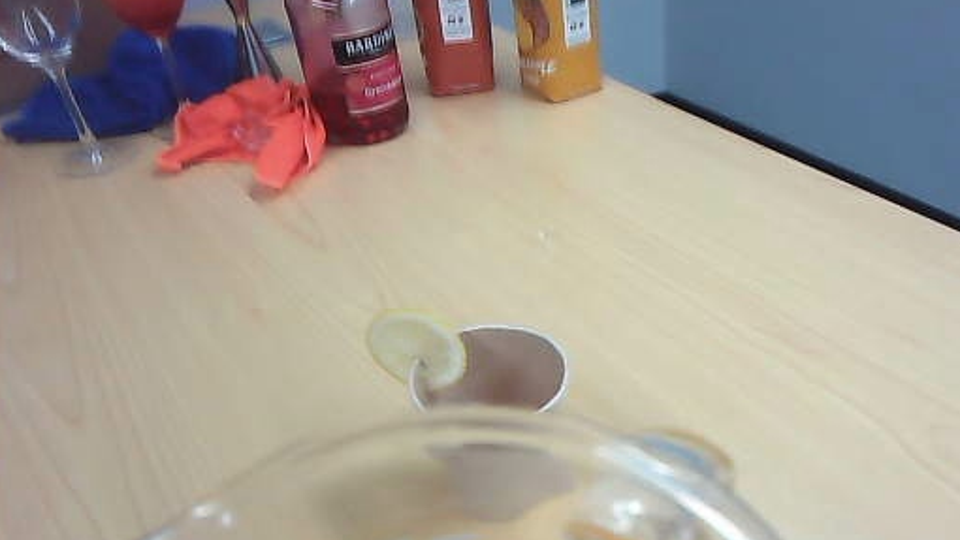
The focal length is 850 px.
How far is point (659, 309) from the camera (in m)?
0.59
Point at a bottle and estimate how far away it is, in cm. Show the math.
Location: (339, 12)
Edges: (296, 39), (390, 18)
Apparent size = √((390 - 296)² + (39 - 18)²) = 96 px
Real size ≈ 8.5 cm
Distance = focal length × real size / apparent size = 850 × 8.5 / 96 = 75.3 cm
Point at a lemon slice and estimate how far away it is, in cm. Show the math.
Location: (401, 339)
Edges: (370, 326), (462, 372)
Apparent size = √((462 - 370)² + (372 - 326)²) = 103 px
Real size ≈ 4.9 cm
Distance = focal length × real size / apparent size = 850 × 4.9 / 103 = 40.4 cm
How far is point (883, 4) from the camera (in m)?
1.88
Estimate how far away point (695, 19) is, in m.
2.37
